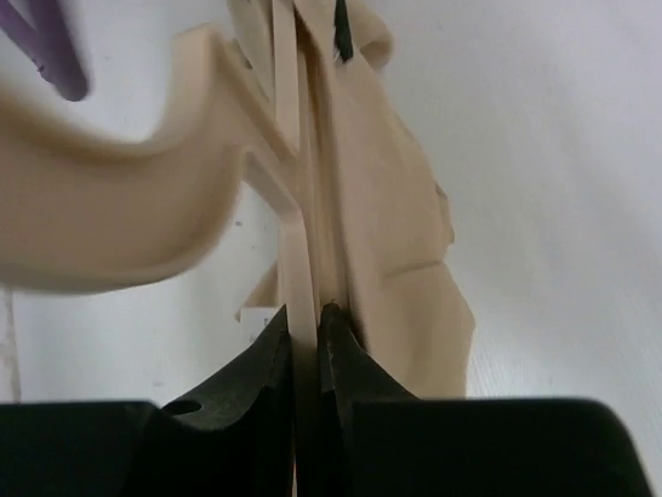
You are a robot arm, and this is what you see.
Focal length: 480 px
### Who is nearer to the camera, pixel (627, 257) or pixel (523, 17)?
pixel (627, 257)

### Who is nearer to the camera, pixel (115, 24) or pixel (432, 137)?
pixel (432, 137)

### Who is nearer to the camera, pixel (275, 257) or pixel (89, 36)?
pixel (275, 257)

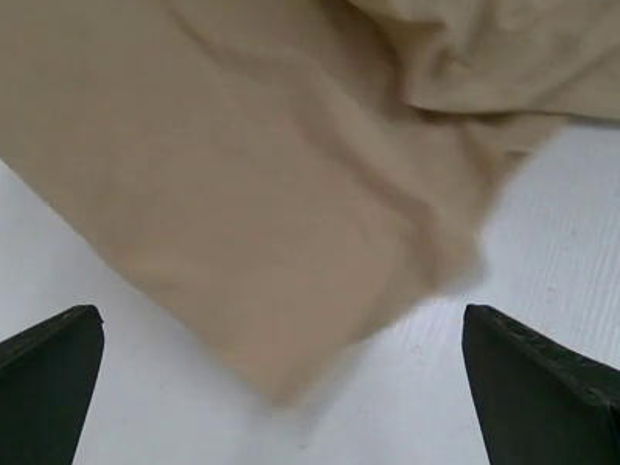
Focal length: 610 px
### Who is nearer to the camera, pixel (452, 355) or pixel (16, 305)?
pixel (452, 355)

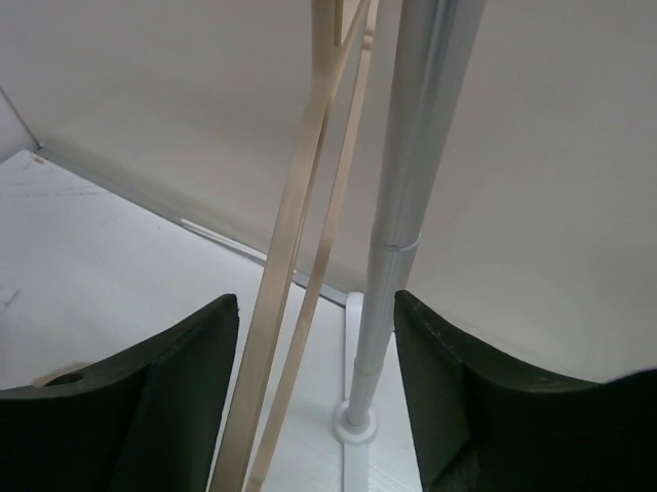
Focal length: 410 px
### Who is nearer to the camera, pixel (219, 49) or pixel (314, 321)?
pixel (219, 49)

